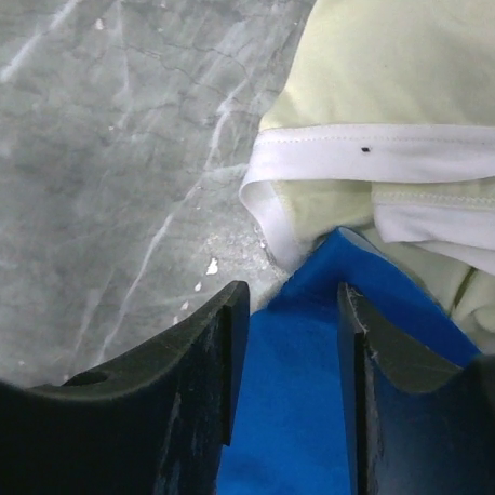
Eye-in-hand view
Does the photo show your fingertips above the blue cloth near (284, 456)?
Yes.
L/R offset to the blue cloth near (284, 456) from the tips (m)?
0.005m to the left.
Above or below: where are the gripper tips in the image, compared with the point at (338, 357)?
Above.
